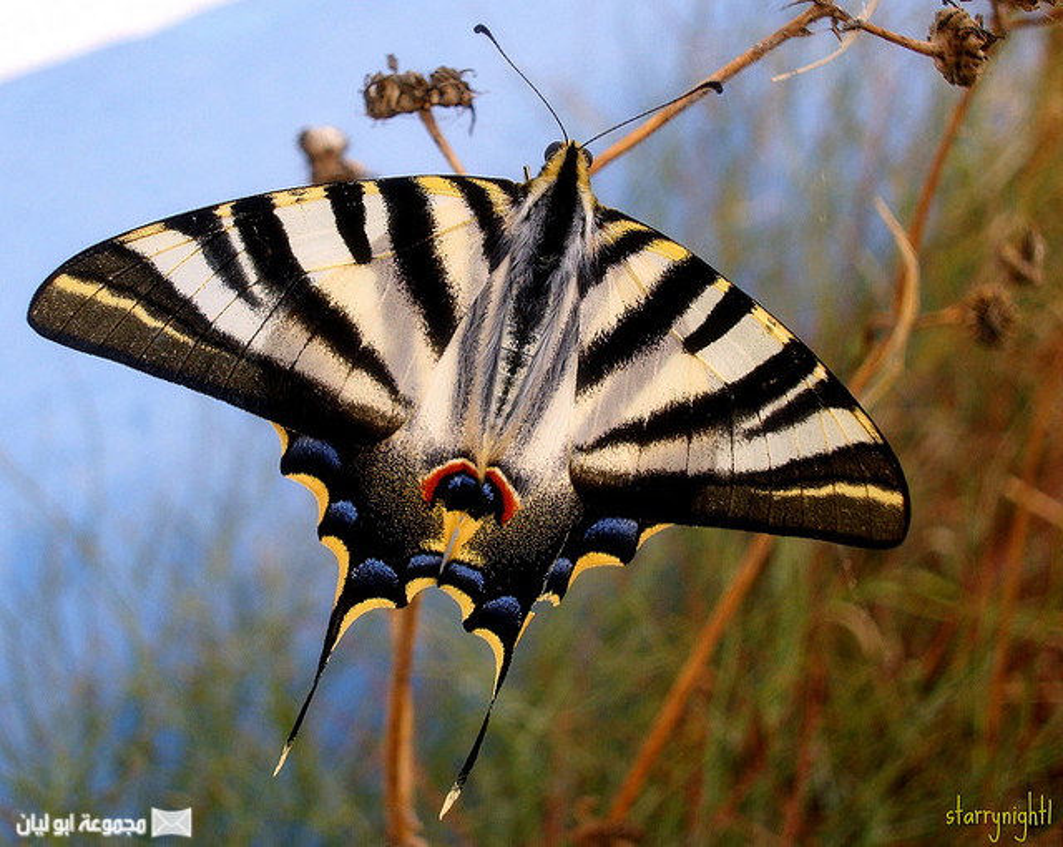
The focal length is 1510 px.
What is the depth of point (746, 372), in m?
0.117
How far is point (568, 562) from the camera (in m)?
0.123
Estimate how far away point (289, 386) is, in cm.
11.6
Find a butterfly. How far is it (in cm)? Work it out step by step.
Location: (487, 381)
Opposite edges: (48, 281), (906, 494)
Size in pixels = √((906 − 48)² + (494 − 281)²) = 884 px
Actual size ≈ 7.0 cm
Depth = focal length × actual size / size in pixels = 1510 × 7.0 / 884 = 12.0 cm
